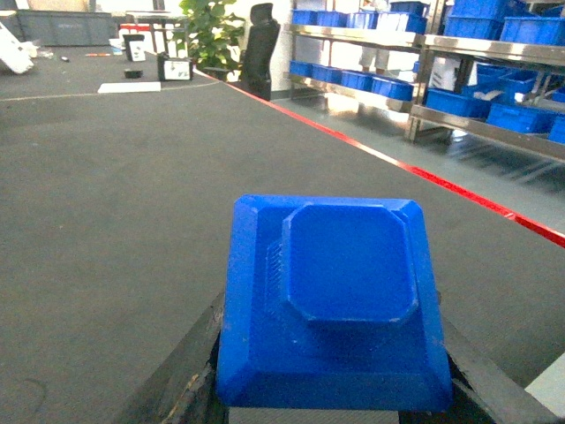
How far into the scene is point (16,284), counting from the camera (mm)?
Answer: Around 408 mm.
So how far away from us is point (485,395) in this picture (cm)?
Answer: I'd say 6.3 cm.
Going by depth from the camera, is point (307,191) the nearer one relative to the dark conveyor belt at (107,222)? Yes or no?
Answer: no
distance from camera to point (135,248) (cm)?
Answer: It's about 47.7 cm away.
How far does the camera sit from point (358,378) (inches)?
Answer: Approximately 2.6 in.
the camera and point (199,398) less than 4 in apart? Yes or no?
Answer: yes
